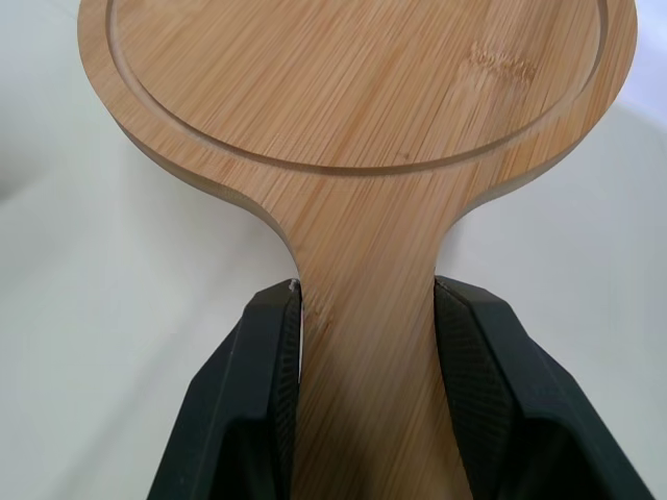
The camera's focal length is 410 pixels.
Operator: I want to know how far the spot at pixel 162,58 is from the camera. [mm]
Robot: 127 mm.
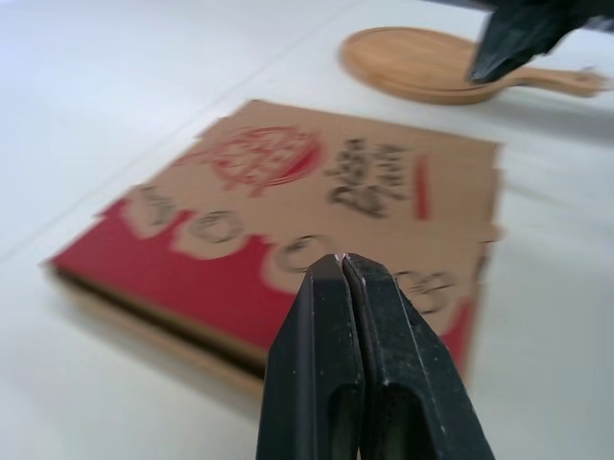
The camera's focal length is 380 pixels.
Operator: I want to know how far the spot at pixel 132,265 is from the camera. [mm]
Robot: 169 mm.
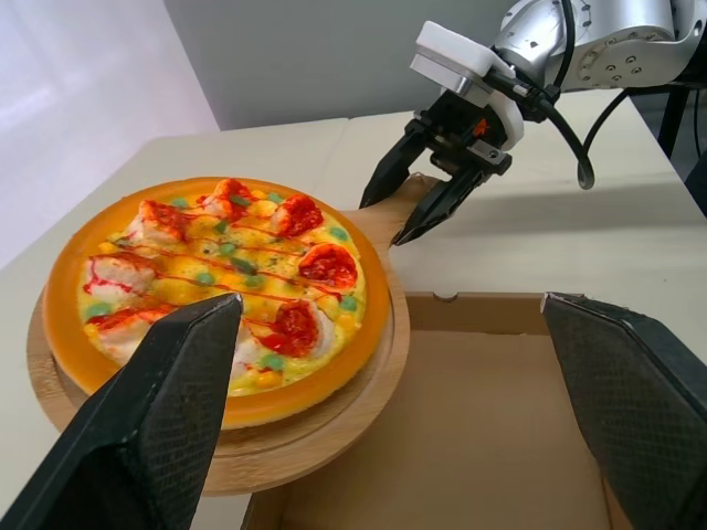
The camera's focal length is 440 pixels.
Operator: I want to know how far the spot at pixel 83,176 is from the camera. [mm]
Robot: 717 mm.
